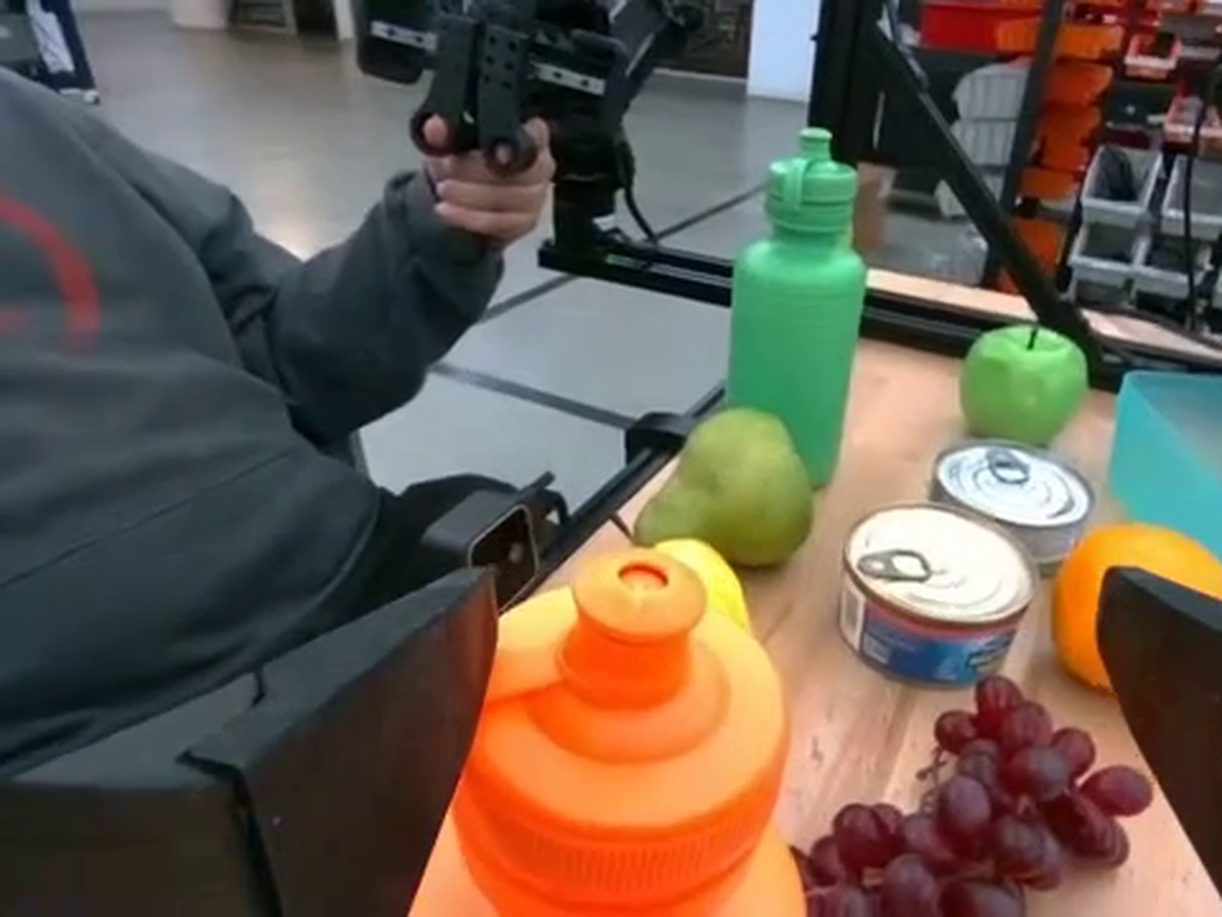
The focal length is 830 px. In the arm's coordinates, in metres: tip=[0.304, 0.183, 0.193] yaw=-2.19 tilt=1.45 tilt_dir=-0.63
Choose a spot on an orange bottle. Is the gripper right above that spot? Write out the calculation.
Orange bottle: pixel (622, 767)
Where the gripper would land: (781, 732)
Gap right in the picture ≈ -0.023 m
Gap up in the picture ≈ -0.008 m
Picture right, in the arm's axes = (cos(yaw), sin(yaw)) = (cos(-2.19), sin(-2.19)) = (-0.580, -0.814)
Picture up, in the arm's axes = (-sin(yaw), cos(yaw)) = (0.814, -0.580)
Move = gap right * picture right + gap up * picture up = -0.023 * (-0.580, -0.814) + (-0.008) * (0.814, -0.580) = (0.007, 0.023) m
Goal = tip + move = (0.304, 0.183) + (0.007, 0.023) = (0.311, 0.206) m
Distance to move = sqrt(0.007^2 + 0.023^2) = 0.024 m
Lined up (within 0.02 m)? 0.024 >= 0.02, so no
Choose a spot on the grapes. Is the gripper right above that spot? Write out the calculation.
Grapes: pixel (978, 816)
Where the gripper would land: (781, 732)
Gap right in the picture ≈ 0.076 m
Gap up in the picture ≈ 0.088 m, after correcting for the viewing angle (in raw pixels, the point is below the landing spot)
Picture right, in the arm's axes = (cos(yaw), sin(yaw)) = (cos(-2.19), sin(-2.19)) = (-0.580, -0.814)
Picture up, in the arm's axes = (-sin(yaw), cos(yaw)) = (0.814, -0.580)
Move = gap right * picture right + gap up * picture up = 0.076 * (-0.580, -0.814) + 0.088 * (0.814, -0.580) = (0.028, -0.113) m
Goal = tip + move = (0.304, 0.183) + (0.028, -0.113) = (0.332, 0.070) m
Distance to move = sqrt(0.028^2 + (-0.113)^2) = 0.116 m
Lined up (within 0.02 m)? 0.116 >= 0.02, so no
